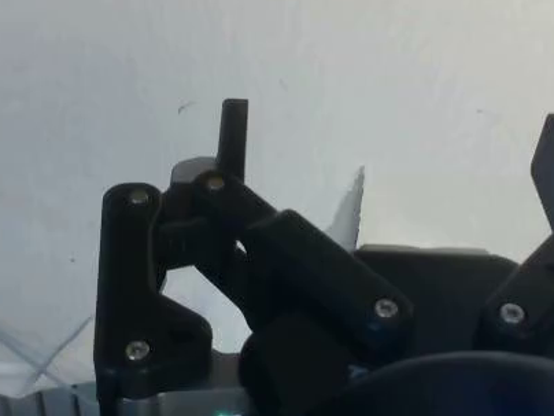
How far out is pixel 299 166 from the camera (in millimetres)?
686

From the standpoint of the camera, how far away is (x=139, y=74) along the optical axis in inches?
24.87

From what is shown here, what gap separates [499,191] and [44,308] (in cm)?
44.9

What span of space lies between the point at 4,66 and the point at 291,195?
0.813 ft

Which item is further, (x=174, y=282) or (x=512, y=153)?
(x=174, y=282)

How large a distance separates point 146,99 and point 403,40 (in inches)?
7.86

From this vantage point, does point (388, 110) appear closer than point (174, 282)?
Yes

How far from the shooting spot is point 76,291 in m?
0.80

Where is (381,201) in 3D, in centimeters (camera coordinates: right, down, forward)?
(8.9, -0.6, 70.8)

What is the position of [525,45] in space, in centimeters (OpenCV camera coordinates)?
(17.7, -11.5, 60.4)

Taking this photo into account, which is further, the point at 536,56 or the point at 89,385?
the point at 89,385

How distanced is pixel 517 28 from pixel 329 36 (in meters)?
0.13

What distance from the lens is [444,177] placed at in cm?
68.8

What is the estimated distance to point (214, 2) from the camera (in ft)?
1.93

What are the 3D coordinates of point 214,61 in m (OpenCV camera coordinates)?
(-0.046, -0.108, 0.621)

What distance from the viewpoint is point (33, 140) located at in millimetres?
679

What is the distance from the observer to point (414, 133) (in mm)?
659

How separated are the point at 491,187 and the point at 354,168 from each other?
115 mm

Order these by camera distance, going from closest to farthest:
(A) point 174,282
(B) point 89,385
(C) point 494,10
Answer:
(C) point 494,10
(A) point 174,282
(B) point 89,385

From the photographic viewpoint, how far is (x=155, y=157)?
68.6 cm

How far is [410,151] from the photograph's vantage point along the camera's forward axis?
0.67 m

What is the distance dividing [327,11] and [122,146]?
203 mm

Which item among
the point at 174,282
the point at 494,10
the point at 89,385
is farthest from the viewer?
the point at 89,385
